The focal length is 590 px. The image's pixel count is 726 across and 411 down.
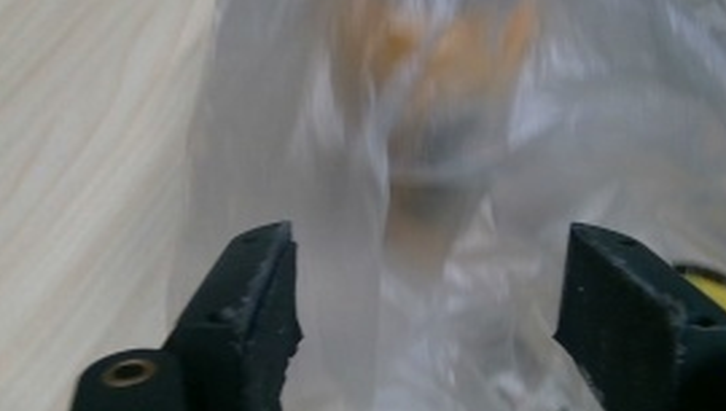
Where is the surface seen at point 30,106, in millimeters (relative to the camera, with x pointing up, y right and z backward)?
(49, -163, -292)

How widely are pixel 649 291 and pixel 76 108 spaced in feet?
0.940

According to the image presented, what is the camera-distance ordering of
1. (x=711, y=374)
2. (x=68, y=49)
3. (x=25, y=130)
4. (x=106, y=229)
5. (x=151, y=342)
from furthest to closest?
(x=68, y=49), (x=25, y=130), (x=106, y=229), (x=151, y=342), (x=711, y=374)

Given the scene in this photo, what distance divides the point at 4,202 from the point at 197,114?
0.312 ft

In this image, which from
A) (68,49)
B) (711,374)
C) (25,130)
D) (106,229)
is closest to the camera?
(711,374)

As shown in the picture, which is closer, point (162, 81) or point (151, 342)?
point (151, 342)

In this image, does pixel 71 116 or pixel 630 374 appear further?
pixel 71 116

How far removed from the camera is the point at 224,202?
0.259 m

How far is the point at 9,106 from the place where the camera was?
29.2 centimetres

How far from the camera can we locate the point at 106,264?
10.07 inches

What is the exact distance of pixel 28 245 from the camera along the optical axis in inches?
10.18

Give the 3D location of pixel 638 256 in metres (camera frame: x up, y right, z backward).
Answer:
(-0.008, 0.042, -0.087)

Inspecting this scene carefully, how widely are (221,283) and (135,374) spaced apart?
0.057 feet

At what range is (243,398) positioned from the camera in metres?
0.071

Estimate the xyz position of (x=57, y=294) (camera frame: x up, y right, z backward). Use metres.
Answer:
(-0.038, -0.130, -0.249)

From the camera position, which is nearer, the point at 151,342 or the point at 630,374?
the point at 630,374

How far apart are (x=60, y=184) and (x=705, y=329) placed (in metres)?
0.275

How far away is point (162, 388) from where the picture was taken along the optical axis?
6.4 cm

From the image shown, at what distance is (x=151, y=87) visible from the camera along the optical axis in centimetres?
29.9

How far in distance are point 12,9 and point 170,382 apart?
329 millimetres

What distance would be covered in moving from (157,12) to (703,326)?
1.043 feet

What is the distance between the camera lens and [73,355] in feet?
0.779

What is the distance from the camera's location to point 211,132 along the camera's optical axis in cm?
27.5
